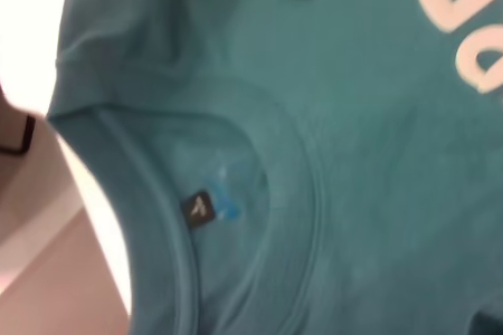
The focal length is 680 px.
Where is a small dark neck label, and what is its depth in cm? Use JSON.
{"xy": [197, 208], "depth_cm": 33.8}
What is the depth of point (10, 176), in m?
0.708
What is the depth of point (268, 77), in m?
0.361
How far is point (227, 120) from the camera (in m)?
0.355
